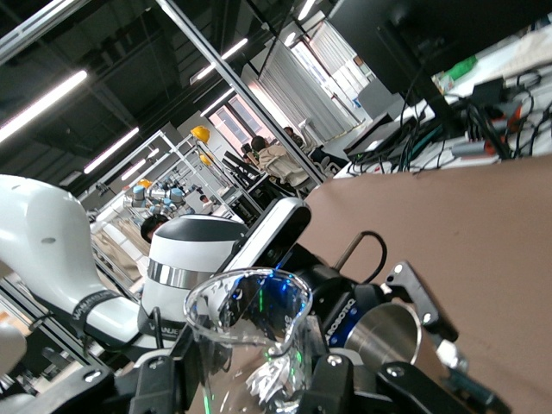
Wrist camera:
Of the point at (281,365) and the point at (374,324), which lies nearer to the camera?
The closer one is the point at (281,365).
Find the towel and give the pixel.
No towel in view, so I can't say.
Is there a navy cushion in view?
No
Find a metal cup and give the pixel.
(392,332)
